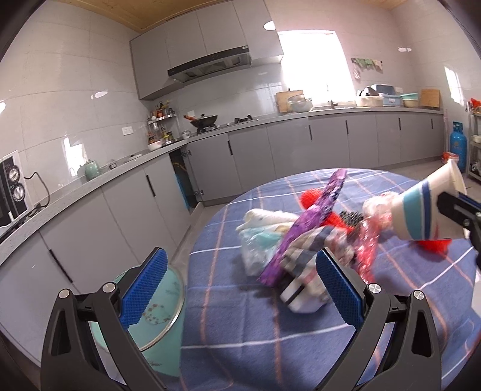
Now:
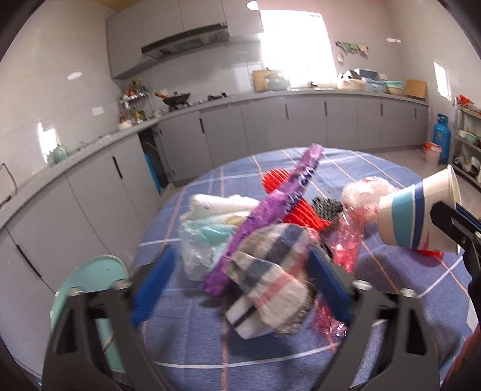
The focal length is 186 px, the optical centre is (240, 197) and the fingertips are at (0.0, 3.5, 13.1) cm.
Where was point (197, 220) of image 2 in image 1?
[253, 228]
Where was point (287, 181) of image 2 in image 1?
[320, 198]
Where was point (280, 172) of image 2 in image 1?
[314, 191]
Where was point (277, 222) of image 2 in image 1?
[315, 227]
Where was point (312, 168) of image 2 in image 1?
[339, 187]
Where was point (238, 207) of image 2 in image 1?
[283, 219]
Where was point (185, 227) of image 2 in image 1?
[244, 234]
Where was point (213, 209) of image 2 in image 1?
[266, 220]
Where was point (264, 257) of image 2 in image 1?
[309, 248]
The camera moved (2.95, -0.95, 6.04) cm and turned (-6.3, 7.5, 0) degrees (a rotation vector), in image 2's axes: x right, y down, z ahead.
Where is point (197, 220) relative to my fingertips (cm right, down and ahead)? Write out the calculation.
Match in image 1: (253, 228)
Lens distortion: small
Corrected for the turn = (253, 228) rotated by (6.3, -7.5, 0) degrees = (229, 207)
Parallax in x = 229 - 197 = 32 px
Pixels from centre = 229 - 240 = -11 px
Depth = (focal length * move right - pixels from centre * move ahead) / parallax = (186 * 2.95 - (-11) * 6.04) / 32 = (548.7 - (-66.44)) / 32 = 615.14 / 32 = 19.2 cm
Right of the camera: about -4.6 cm
Down from the camera: about 2.3 cm
Offset = (right, down, depth) - fingertips = (-4.6, 2.3, 19.2) - (0.0, 3.5, 13.1) = (-4.6, -1.2, 6.1) cm
If I closed now, would that point be between the fingertips? no
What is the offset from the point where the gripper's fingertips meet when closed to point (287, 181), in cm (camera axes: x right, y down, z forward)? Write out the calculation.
Match in image 1: (320, 198)
Lens distortion: small
Corrected for the turn = (320, 198) rotated by (6.3, -7.5, 0) degrees = (293, 178)
Parallax in x = 293 - 287 = 6 px, too small to triangulate
Depth by eye: about 19.6 cm
Right of the camera = (x - centre x) * depth / focal length = (287 - 240) * 19.6 / 186 = 5.0 cm
Down from the camera = (y - centre y) * depth / focal length = (181 - 197) * 19.6 / 186 = -1.7 cm
Offset = (right, down, depth) - fingertips = (5.0, -1.7, 19.6) - (0.0, 3.5, 13.1) = (5.0, -5.2, 6.5) cm
If I closed now, would that point be between the fingertips? no
